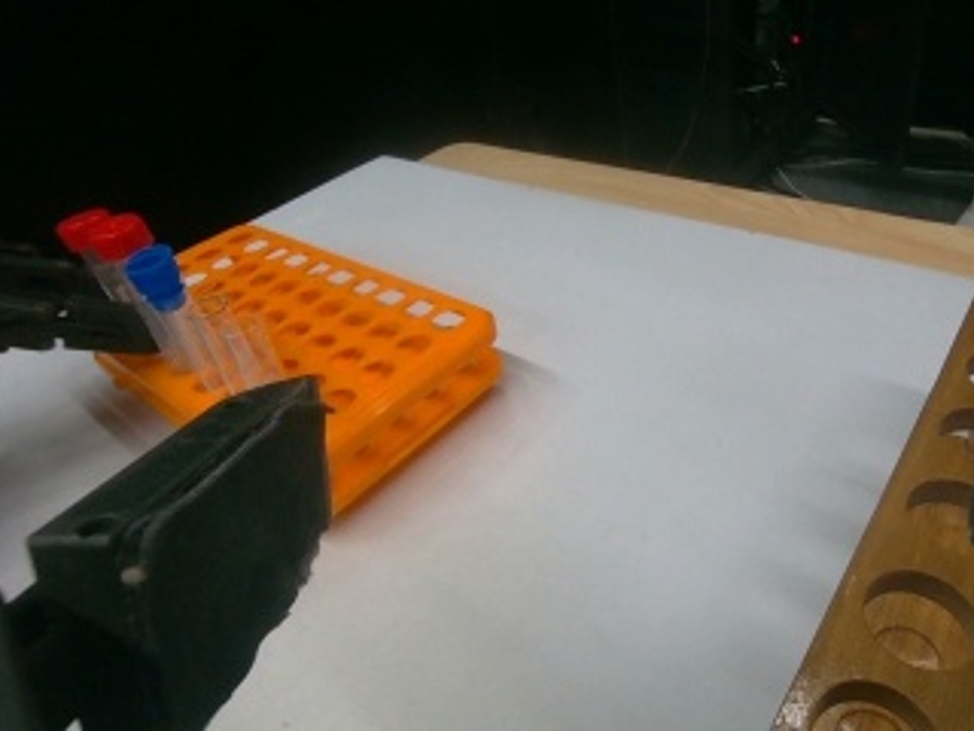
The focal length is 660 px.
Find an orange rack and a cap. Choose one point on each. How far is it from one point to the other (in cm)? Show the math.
Orange rack: pixel (372, 333), depth ≈ 32.6 cm
Cap: pixel (153, 272), depth ≈ 24.4 cm
Offset across the image ≈ 5.9 cm
Depth offset = 32.6 - 24.4 = 8.2 cm
Distance = sqrt(offset across the image^2 + depth offset^2) = sqrt(5.9^2 + 8.2^2) = 10.1 cm
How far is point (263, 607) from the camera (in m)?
0.072
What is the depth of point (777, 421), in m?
0.305
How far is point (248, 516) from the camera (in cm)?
6.9
